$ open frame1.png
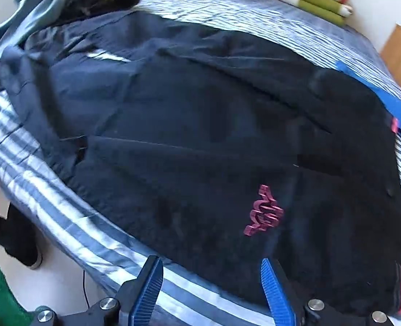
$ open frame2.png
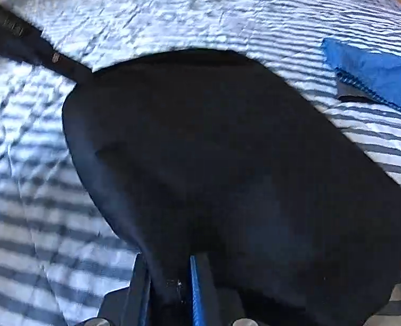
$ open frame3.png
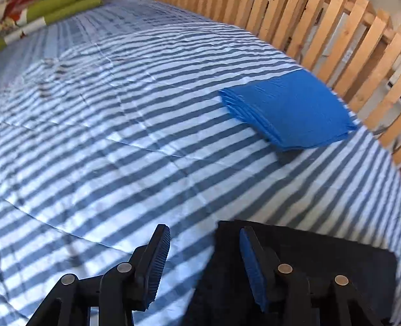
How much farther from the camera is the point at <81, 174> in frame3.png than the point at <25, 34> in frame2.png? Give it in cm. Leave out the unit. 3.1
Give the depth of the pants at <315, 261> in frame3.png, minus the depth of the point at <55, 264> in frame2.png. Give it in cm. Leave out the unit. -3.9
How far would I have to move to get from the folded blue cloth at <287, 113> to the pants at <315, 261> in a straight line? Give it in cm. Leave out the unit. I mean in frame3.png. 20.2
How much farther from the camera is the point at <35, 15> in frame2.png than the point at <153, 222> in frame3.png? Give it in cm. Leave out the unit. 49.5
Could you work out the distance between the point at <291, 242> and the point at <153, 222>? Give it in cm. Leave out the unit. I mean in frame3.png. 13.3
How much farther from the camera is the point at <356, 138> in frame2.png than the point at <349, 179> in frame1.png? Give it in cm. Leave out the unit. 7.1
